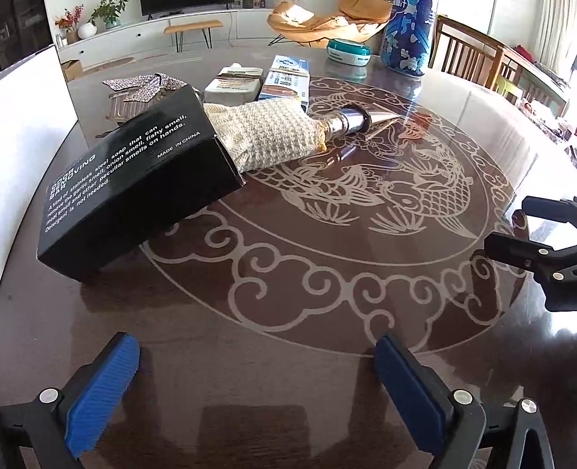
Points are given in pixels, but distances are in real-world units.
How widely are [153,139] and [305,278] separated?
99 mm

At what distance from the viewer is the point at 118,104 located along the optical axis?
6.61 inches

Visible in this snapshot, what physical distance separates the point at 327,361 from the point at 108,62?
3.115m

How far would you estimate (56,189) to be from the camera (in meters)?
0.118

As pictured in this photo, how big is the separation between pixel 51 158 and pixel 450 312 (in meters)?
0.344

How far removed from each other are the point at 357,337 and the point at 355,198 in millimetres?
95

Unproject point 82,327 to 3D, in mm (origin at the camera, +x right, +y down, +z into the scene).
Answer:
(-103, 46, 110)

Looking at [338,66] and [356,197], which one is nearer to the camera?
[356,197]

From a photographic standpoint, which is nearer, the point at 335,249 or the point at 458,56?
the point at 335,249

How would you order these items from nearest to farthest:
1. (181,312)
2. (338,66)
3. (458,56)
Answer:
1. (181,312)
2. (338,66)
3. (458,56)

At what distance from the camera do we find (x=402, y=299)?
0.140 m

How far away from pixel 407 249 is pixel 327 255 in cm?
5.2

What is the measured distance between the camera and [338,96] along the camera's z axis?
301 mm

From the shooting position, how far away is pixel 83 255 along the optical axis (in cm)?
11.0

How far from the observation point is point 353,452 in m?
0.091

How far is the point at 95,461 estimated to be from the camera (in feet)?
0.231

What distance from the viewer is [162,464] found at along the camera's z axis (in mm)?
78

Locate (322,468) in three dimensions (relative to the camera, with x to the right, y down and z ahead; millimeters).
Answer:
(17, 93, 85)

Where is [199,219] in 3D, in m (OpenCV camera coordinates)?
(-0.052, -0.009, 0.161)

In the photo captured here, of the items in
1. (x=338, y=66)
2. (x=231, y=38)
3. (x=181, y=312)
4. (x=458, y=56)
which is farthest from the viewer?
(x=231, y=38)

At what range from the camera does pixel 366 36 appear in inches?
61.96

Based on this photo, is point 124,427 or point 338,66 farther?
point 338,66

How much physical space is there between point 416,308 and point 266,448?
0.334 feet
